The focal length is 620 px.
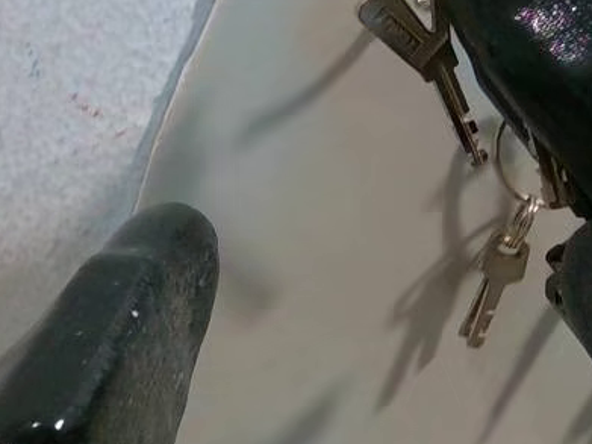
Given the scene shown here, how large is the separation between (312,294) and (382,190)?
0.040m

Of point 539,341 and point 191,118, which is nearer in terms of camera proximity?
point 191,118

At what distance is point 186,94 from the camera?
0.529 feet

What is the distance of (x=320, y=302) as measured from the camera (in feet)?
0.645

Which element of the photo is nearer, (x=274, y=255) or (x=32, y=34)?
(x=32, y=34)

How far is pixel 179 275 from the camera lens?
82mm

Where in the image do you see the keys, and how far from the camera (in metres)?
[424, 38], 0.151 metres

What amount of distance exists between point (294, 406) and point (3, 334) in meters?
0.092

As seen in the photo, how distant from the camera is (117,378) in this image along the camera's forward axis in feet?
0.204

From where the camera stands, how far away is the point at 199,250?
0.093 m

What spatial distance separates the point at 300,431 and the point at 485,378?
0.240 feet

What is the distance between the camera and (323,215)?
0.603 ft

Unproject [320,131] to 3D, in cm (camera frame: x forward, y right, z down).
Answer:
(17.3, 0.7, -2.6)

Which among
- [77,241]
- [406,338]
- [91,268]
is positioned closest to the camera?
[91,268]

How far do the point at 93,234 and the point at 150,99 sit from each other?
0.131ft

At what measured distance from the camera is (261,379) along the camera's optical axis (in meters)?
0.202

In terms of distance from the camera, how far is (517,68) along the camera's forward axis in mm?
104

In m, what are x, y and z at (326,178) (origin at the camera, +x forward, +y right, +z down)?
(0.179, 0.009, -0.013)
